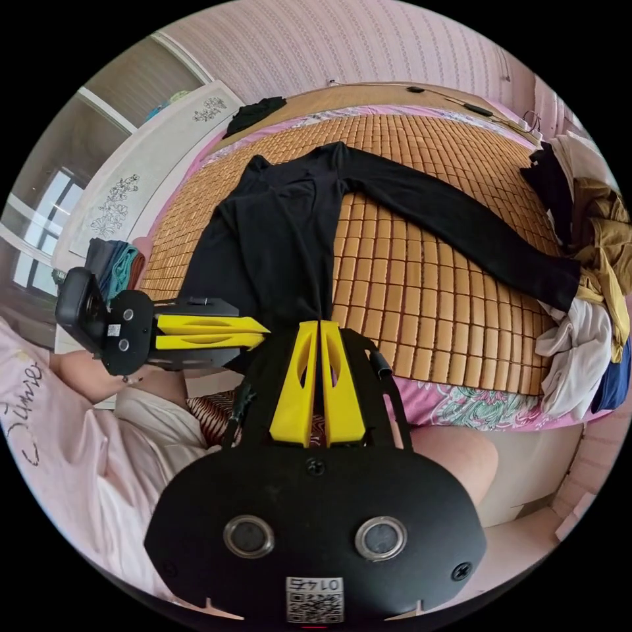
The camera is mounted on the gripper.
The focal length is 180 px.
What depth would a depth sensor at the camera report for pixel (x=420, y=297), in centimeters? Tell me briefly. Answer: Looks like 22.5 cm.
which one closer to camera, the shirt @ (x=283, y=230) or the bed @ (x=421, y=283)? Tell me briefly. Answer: The bed, by the look of it.
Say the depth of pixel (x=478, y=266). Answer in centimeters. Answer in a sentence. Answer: It's about 20.3 cm away.
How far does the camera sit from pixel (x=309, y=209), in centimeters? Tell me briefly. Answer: About 31.5 cm from the camera.
